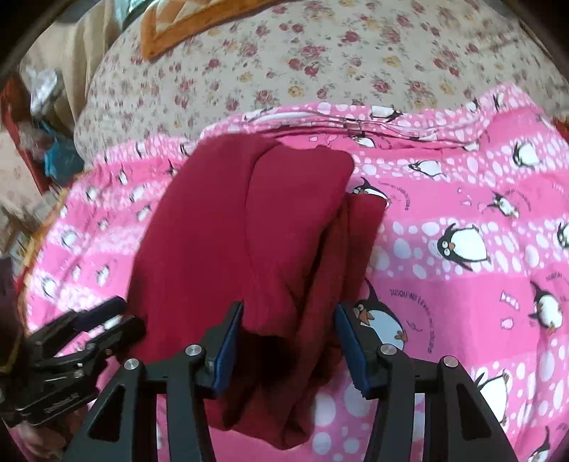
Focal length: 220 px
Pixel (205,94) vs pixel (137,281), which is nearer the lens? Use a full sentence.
Between pixel (205,94) and pixel (137,281), the one closer to the camera is pixel (137,281).

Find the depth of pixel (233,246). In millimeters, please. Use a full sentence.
Pixel (233,246) lies at roughly 135 mm from the camera.

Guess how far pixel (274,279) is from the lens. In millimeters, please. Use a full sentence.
Pixel (274,279) sits 114 mm from the camera.

